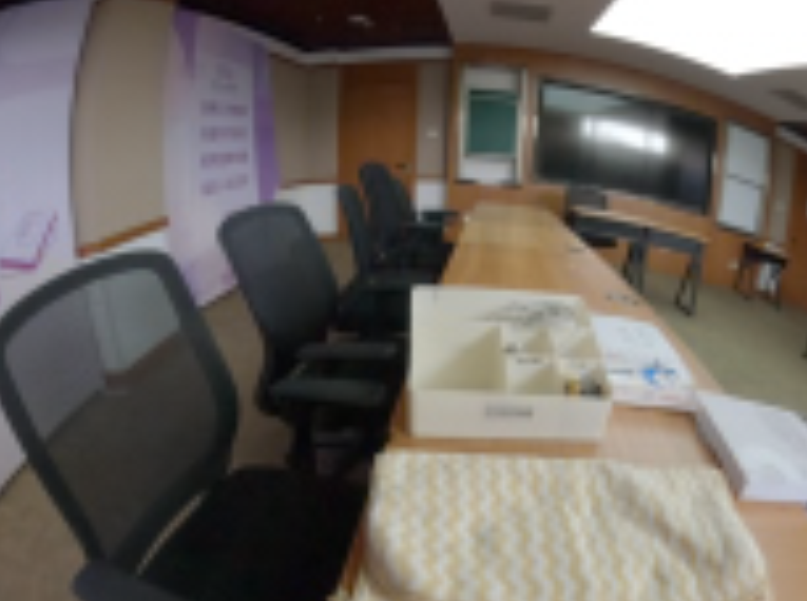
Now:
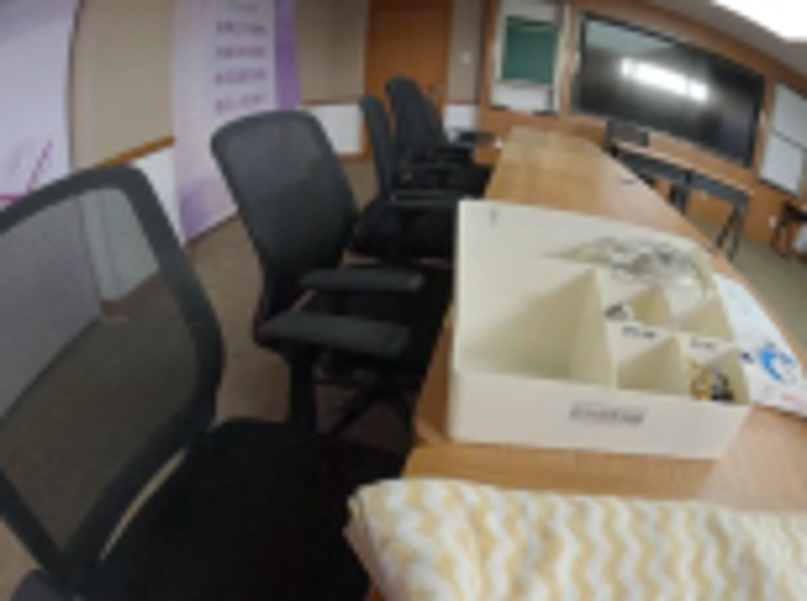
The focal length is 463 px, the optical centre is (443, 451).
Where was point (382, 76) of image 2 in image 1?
[355, 156]
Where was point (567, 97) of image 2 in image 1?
[529, 165]
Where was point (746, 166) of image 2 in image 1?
[703, 213]
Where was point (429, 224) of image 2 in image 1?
[400, 303]
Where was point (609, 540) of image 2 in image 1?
[505, 476]
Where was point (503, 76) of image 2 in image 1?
[468, 149]
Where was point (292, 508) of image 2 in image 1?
[299, 529]
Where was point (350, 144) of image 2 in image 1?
[328, 225]
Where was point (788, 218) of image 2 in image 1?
[749, 259]
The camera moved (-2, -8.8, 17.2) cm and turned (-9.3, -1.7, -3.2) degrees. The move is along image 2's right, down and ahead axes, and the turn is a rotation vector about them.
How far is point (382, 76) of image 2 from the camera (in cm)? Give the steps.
Same point in image 1: (355, 156)
Lens distortion: too large to triangulate
Depth by eye ≈ 379.7 cm
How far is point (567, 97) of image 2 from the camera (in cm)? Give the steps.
Same point in image 1: (529, 165)
Lens distortion: too large to triangulate
Depth by eye ≈ 371.2 cm
